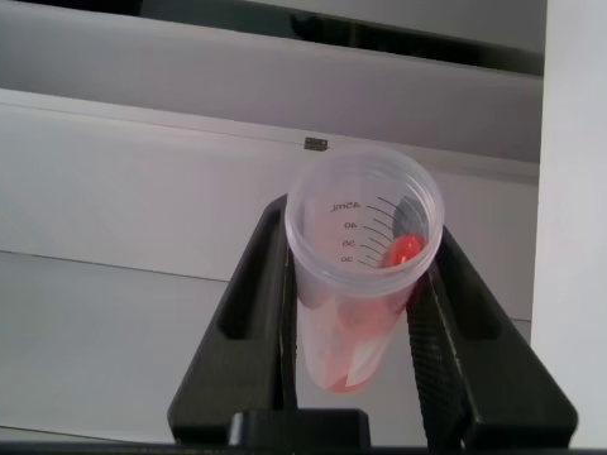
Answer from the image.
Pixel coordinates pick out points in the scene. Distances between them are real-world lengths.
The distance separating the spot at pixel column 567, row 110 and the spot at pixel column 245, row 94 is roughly 828 mm.
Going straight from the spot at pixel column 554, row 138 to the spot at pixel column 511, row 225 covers 599 mm.
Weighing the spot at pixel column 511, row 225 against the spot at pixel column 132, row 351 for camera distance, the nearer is the spot at pixel column 511, row 225.
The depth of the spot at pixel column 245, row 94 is 1008 mm.
